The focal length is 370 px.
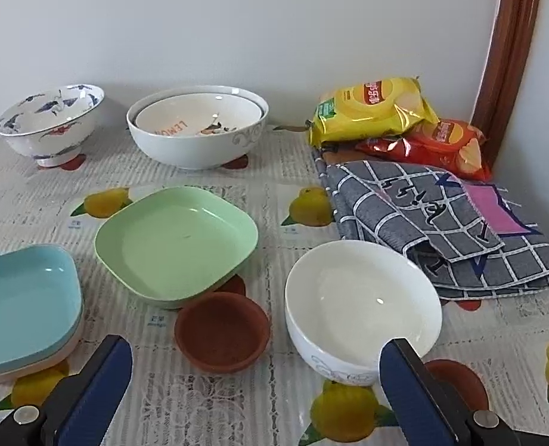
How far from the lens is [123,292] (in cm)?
31.7

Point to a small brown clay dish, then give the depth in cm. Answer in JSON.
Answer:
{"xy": [222, 330], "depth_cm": 28.6}

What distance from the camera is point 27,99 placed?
487 mm

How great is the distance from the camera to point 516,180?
577mm

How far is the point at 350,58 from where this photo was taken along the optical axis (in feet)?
1.869

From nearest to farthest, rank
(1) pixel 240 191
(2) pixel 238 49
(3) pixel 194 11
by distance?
(1) pixel 240 191, (3) pixel 194 11, (2) pixel 238 49

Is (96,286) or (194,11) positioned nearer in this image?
(96,286)

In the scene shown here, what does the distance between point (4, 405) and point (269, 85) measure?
0.576 metres

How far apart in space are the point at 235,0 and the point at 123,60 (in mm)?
206

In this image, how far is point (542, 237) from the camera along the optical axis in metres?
0.360

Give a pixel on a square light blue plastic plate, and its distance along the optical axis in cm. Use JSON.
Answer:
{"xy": [11, 309], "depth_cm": 27.5}

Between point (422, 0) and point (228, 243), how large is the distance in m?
0.517

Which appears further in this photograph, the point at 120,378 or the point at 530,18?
the point at 530,18

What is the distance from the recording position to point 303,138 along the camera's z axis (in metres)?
0.576

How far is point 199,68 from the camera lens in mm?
559

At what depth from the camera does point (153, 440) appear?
21.6 centimetres

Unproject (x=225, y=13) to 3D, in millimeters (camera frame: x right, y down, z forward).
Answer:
(-73, -331, 508)

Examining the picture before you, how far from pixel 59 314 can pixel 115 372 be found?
0.785 ft

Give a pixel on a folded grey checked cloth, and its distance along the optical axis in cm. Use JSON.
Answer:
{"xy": [440, 225], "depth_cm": 38.4}

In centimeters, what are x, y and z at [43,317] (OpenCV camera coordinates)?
(-20.7, 8.3, 27.5)
